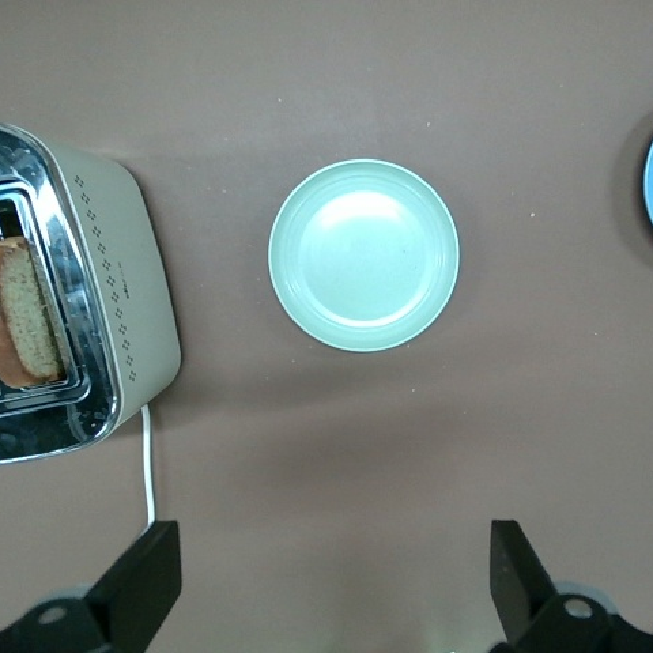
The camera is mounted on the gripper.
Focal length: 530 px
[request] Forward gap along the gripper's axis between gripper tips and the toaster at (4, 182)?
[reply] 21.7 cm
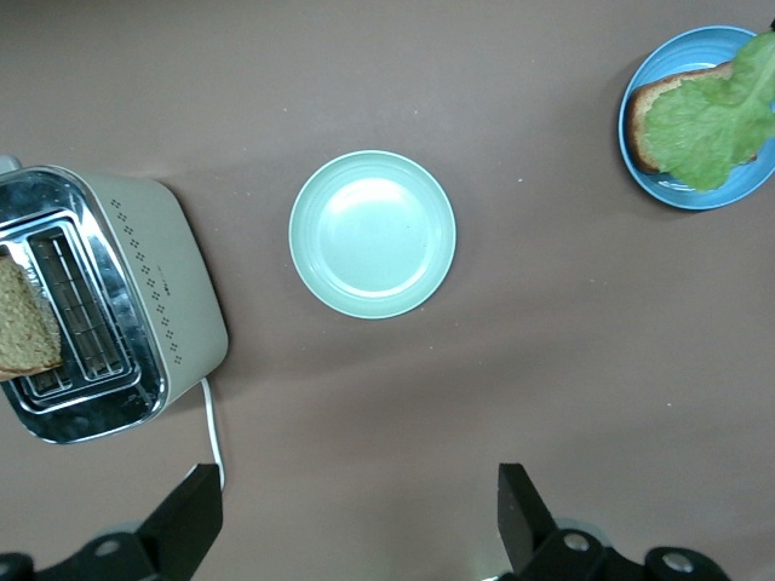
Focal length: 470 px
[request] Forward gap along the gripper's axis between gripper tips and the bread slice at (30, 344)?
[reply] 25.3 cm
